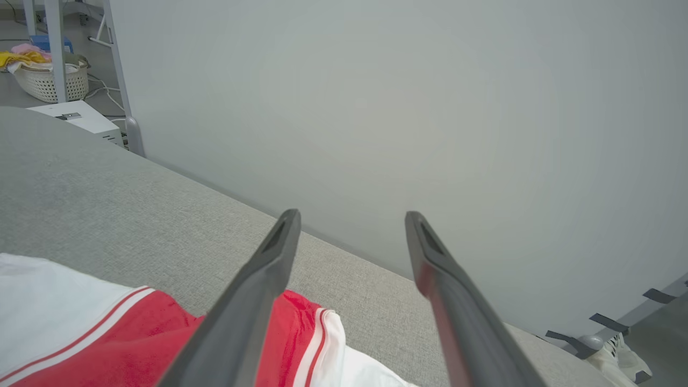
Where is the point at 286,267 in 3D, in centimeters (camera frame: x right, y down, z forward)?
(-1.9, 2.5, 8.7)

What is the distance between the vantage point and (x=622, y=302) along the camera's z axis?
0.426m

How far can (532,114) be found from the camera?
0.345 meters

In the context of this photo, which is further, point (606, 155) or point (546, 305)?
point (546, 305)

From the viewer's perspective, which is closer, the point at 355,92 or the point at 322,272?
the point at 322,272

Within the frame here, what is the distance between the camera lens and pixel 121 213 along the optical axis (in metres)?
0.289

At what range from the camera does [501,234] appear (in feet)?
1.475

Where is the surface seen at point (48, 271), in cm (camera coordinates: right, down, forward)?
(-25.5, 6.8, 21.5)

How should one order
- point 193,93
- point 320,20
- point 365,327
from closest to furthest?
1. point 365,327
2. point 320,20
3. point 193,93

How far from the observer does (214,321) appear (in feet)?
0.199

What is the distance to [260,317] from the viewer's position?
0.230 ft

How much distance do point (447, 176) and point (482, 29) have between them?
210 mm

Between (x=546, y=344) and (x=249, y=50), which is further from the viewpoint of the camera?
(x=249, y=50)

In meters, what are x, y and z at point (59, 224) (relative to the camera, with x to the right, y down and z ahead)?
(-0.287, 0.033, 0.254)

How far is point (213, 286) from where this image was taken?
0.822 feet

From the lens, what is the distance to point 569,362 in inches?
12.36

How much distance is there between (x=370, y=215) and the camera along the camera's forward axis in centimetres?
53.5

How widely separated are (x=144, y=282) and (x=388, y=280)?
0.850ft

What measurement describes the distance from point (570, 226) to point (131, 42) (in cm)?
92.3

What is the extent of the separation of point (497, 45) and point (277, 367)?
417 millimetres

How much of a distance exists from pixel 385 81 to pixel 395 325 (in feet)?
1.096

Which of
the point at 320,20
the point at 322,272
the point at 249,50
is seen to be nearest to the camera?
the point at 322,272

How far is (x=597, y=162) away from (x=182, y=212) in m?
0.544
